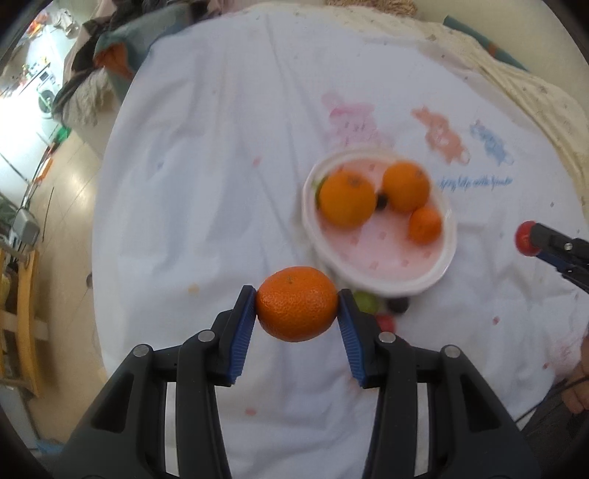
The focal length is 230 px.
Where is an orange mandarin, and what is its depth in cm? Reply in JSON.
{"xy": [296, 302], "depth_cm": 10.4}
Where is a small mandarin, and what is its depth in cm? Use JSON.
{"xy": [424, 225], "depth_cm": 22.5}
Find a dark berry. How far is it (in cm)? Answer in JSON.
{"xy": [382, 202], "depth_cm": 25.9}
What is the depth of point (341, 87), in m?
0.348
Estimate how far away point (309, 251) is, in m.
0.231
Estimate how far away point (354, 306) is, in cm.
9.7
